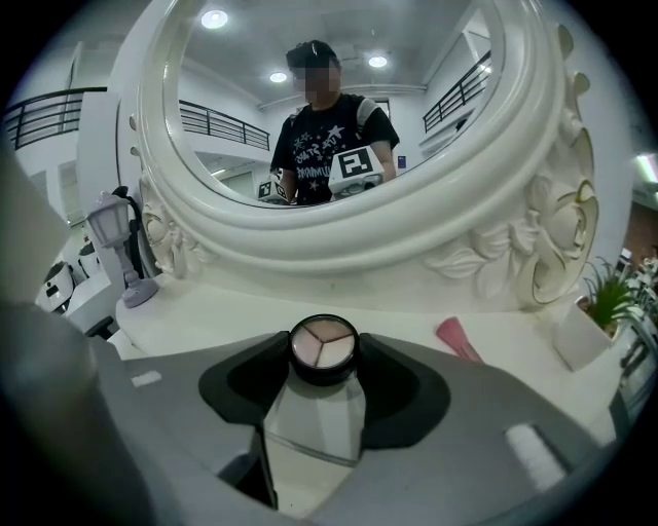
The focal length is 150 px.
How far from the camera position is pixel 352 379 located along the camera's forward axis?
8.9 cm

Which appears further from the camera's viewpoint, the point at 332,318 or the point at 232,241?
the point at 232,241

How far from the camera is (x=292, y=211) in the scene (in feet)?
0.373

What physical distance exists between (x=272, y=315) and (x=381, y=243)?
4.83 inches

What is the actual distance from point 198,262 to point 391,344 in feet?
0.792

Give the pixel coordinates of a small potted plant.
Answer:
[607,298]

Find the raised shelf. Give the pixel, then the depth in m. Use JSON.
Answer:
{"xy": [238, 308], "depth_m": 0.160}

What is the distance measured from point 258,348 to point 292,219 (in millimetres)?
84

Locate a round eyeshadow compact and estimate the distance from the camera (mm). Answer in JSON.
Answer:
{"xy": [324, 341], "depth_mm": 95}

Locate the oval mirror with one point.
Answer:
(339,242)

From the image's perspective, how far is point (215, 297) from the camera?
0.606 feet

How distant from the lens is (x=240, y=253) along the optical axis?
0.133 meters

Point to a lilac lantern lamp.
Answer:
[118,242]

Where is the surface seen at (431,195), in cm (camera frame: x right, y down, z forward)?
(5.9, -3.6, 7.5)

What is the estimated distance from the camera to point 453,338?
9.1 centimetres

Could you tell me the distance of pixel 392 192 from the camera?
8.3 cm

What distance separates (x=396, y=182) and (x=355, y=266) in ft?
0.201

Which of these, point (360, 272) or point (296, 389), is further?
point (360, 272)

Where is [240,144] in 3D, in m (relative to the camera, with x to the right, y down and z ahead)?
(-2.265, -3.009, 3.191)

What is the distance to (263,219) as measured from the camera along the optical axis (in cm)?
11.4

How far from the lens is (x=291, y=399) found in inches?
3.04

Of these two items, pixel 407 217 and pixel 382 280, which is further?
pixel 382 280
